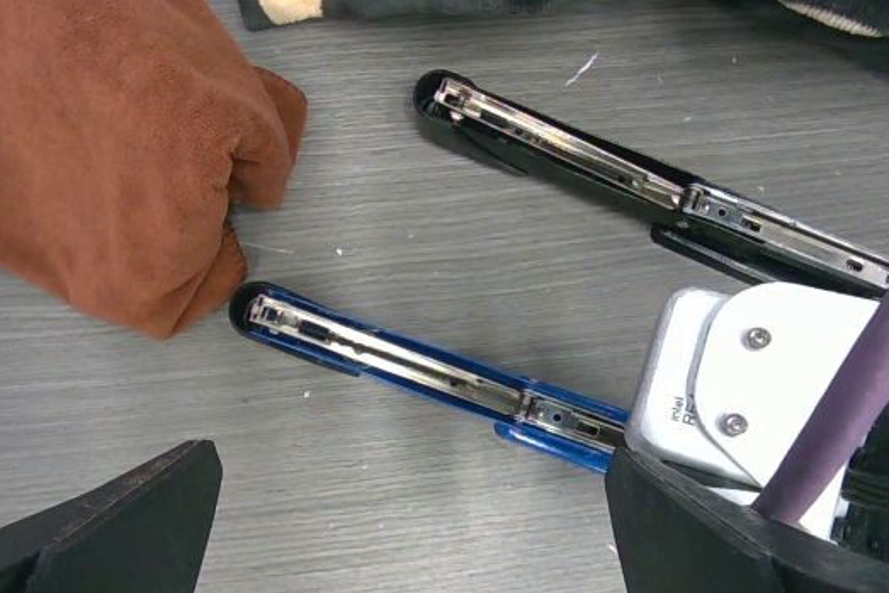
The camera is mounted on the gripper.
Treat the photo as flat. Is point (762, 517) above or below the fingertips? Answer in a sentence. Point (762, 517) appears below the fingertips in the photo.
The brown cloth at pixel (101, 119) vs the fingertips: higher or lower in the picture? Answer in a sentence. The brown cloth at pixel (101, 119) is higher in the picture.
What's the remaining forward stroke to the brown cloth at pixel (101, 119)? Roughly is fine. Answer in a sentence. Along where the gripper points, the separation between its tips and the brown cloth is 6 inches.
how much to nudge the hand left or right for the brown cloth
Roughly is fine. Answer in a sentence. Taken left-right from the claw, the brown cloth is located 5 inches left.
